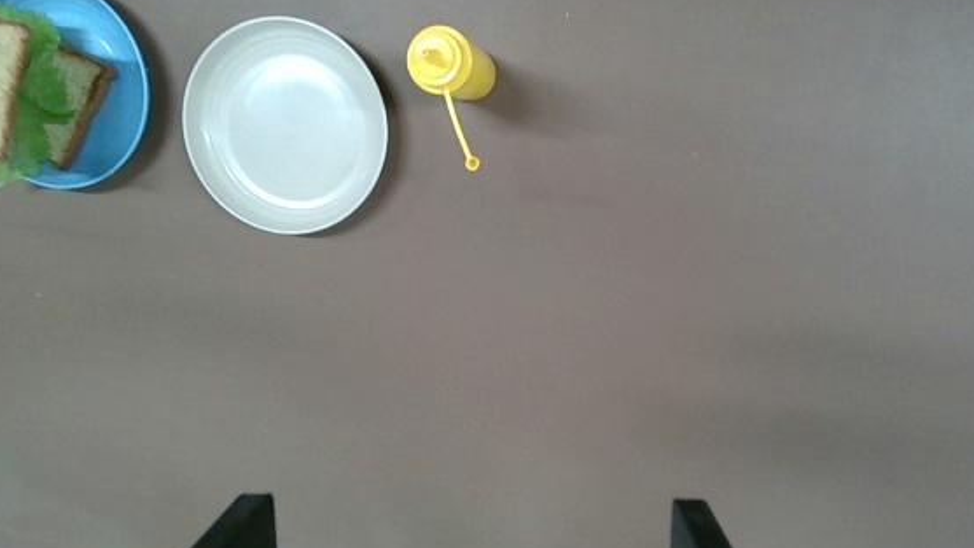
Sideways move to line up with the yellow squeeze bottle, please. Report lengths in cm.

Left: 4.0 centimetres

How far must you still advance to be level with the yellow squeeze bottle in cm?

33.5 centimetres

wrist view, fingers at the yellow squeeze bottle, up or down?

Up

